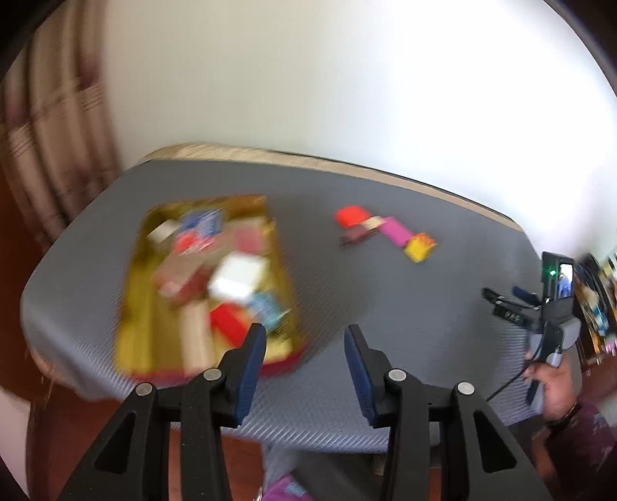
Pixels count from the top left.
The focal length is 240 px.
1. I'd like the distance from the camera to pixel x=293, y=422. In metres, please. No need to be exact. Reply in plain English.
From where the picture was taken, pixel x=293, y=422 is about 0.18 meters away.
2. Identify the one closer to the camera: pixel x=255, y=448 or the box at x=147, y=308. Reply in plain English.
Comparing pixel x=255, y=448 with the box at x=147, y=308, the nearer to the camera is the box at x=147, y=308.
3. Between pixel x=493, y=217 and the box at x=147, y=308, what's the distance? In metres, please. No need to be exact. Reply in plain English.
The estimated distance from the box at x=147, y=308 to pixel x=493, y=217 is 0.81 meters.
4. Not the pixel distance, the real one: how far is pixel x=238, y=204 from pixel x=159, y=188? In metres, please. No need to be exact. Reply in plain English.
The segment joining pixel x=238, y=204 and pixel x=159, y=188 has a length of 0.23 meters.
